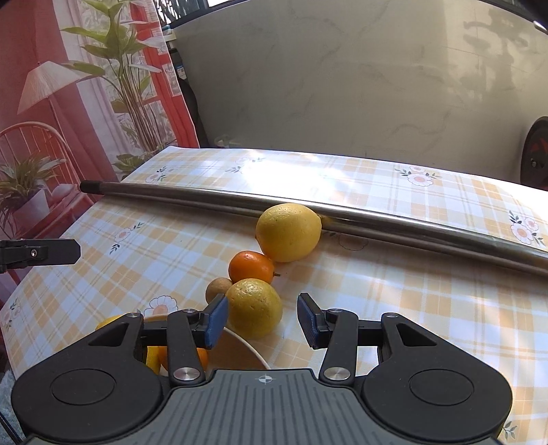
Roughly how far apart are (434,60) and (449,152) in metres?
0.496

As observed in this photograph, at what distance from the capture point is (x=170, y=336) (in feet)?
0.251

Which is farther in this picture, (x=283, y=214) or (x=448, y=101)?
(x=448, y=101)

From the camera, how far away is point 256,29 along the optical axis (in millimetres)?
1047

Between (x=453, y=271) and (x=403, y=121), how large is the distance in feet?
3.927

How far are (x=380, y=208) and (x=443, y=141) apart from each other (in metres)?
1.164

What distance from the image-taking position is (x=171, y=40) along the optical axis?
1213mm

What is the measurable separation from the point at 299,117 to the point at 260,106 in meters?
0.257

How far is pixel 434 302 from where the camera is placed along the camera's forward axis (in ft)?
0.595

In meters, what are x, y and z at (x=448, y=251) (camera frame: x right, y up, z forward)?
(0.181, -0.012, 0.200)

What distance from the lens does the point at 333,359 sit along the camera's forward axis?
0.064 m

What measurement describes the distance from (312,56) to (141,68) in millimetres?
841

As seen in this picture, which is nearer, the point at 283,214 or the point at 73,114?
the point at 283,214

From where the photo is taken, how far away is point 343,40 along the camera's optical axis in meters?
0.917

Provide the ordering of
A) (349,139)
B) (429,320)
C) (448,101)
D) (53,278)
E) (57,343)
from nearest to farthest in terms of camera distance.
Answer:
(429,320) < (57,343) < (53,278) < (448,101) < (349,139)

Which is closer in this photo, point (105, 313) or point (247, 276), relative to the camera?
point (247, 276)

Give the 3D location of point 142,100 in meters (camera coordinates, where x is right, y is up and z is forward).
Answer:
(-0.447, 0.515, 0.774)

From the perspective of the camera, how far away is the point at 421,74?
84.5cm

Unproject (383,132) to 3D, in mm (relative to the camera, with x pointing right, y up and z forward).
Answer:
(638, 561, 1163)

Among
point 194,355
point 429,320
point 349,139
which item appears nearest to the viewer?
point 194,355

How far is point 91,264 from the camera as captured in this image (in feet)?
1.043

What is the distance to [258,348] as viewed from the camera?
193 millimetres

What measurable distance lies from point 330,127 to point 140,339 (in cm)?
144.2
